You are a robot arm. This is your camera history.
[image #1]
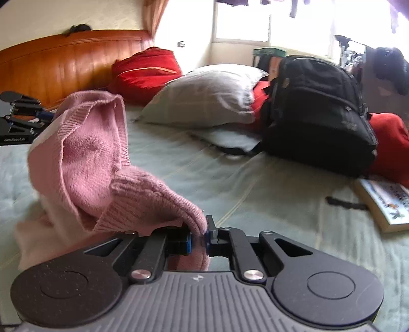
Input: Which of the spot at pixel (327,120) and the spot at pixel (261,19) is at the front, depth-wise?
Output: The spot at pixel (327,120) is nearer the lens.
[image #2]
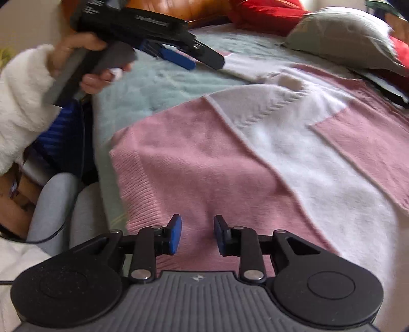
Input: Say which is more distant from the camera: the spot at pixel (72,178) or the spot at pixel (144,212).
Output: The spot at pixel (72,178), I'd say.
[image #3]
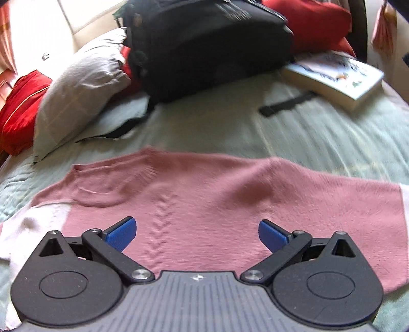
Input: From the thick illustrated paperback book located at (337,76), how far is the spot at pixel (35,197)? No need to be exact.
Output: I get 71 cm.
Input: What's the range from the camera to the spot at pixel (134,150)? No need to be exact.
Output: It's roughly 32 cm from the lens.
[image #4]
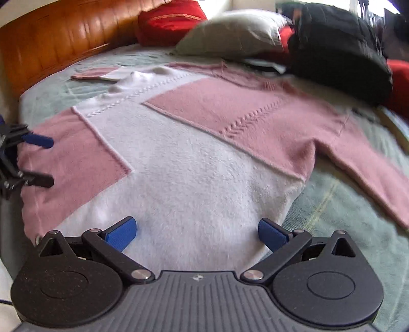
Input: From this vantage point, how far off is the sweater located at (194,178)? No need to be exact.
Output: Around 18 cm.
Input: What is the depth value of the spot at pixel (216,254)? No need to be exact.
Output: I'd estimate 13 cm.
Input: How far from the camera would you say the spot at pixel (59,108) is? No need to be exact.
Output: Roughly 36 cm.
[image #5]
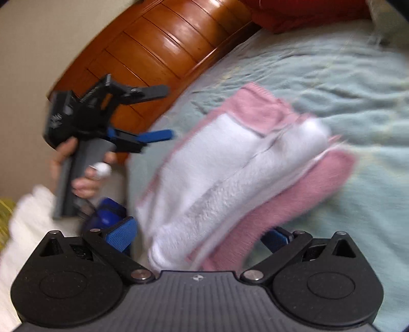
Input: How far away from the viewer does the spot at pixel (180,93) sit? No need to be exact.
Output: Around 82 cm.
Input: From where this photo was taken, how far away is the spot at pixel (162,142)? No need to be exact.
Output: Roughly 55 cm.
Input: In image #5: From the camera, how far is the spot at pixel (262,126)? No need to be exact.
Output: Roughly 22 cm from the viewpoint.
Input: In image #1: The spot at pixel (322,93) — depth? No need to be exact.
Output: Roughly 38 cm from the viewpoint.
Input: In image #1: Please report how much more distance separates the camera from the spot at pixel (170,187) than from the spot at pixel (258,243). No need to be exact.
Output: Close to 28 cm.
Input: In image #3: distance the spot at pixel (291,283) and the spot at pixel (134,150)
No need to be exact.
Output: They're about 31 cm apart.
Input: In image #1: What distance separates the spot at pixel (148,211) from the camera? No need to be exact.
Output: Roughly 10 cm.
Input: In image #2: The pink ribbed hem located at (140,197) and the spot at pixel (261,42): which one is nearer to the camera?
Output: The pink ribbed hem located at (140,197), I think.
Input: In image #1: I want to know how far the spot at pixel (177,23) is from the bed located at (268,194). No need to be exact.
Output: Around 217 cm, point to point.
